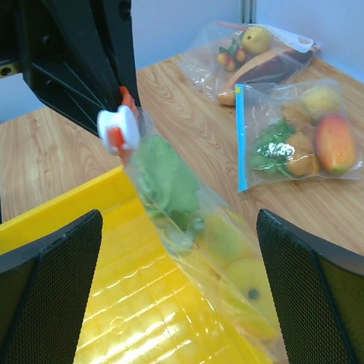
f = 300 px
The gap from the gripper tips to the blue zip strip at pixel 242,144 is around 35 centimeters.
